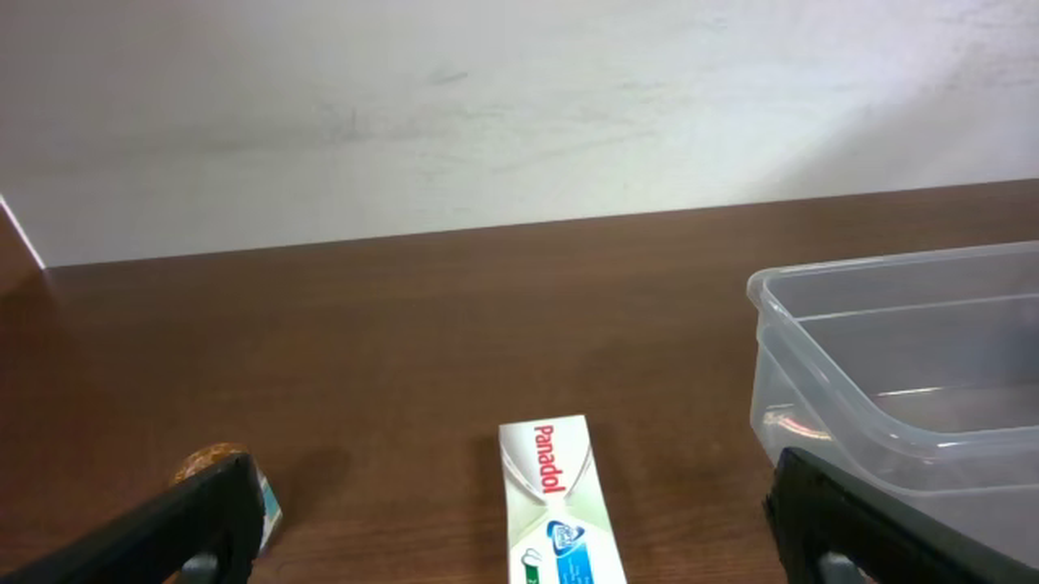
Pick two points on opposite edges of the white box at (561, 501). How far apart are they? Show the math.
Real span ≈ 4.6 cm
Opposite edges: (507, 505), (603, 499)
Span in the image = √((603 − 507)² + (505 − 499)²) = 96 px
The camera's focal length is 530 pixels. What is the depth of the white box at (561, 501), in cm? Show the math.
Depth = focal length × real span / span in the image = 530 × 4.6 / 96 = 25.4 cm
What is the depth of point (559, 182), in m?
0.604
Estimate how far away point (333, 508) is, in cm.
29.7
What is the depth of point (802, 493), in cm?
8.5
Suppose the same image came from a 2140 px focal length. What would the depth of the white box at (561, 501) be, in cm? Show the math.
Depth = focal length × real span / span in the image = 2140 × 4.6 / 96 = 102.5 cm
